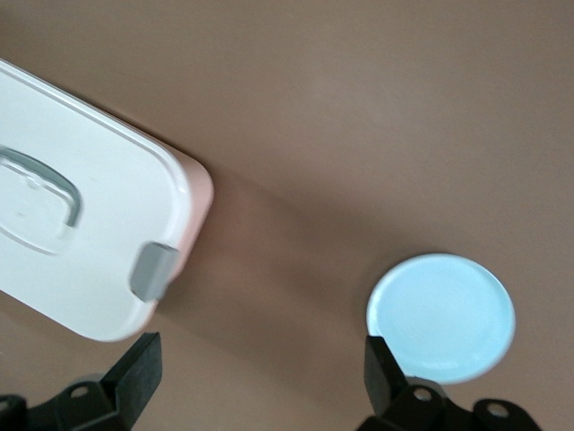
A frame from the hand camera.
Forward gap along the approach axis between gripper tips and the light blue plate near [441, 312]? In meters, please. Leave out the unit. 0.299
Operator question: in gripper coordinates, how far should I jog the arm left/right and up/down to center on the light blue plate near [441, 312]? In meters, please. right by 0.223, down by 0.107
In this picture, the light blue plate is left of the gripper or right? right
